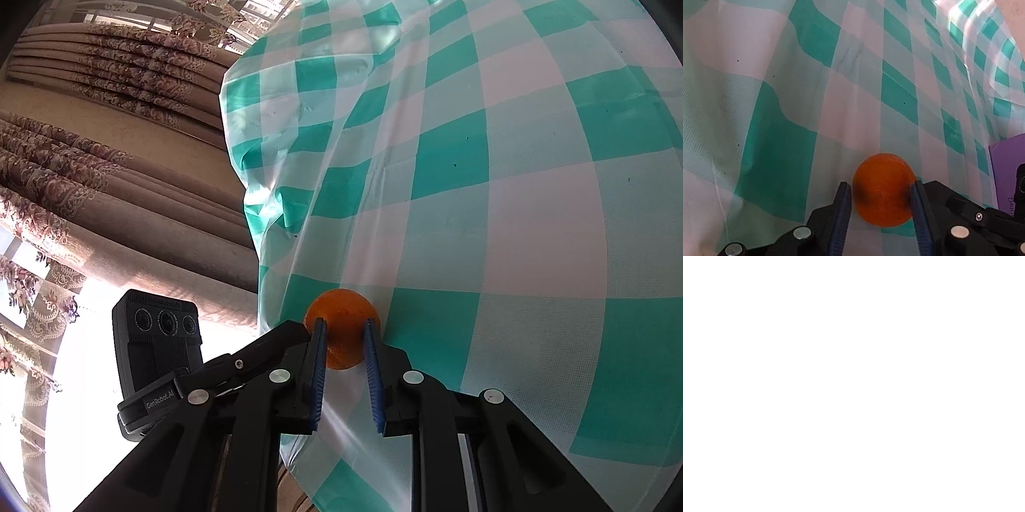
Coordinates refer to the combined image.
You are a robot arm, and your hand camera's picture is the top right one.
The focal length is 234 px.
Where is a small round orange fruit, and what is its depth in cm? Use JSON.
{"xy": [884, 186], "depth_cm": 12.6}
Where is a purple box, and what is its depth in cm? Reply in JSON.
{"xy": [1006, 165], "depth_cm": 39.9}
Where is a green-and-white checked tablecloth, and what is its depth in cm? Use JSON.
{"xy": [807, 54], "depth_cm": 15.8}
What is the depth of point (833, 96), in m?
0.165
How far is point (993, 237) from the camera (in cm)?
12.1
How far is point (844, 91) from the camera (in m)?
0.176
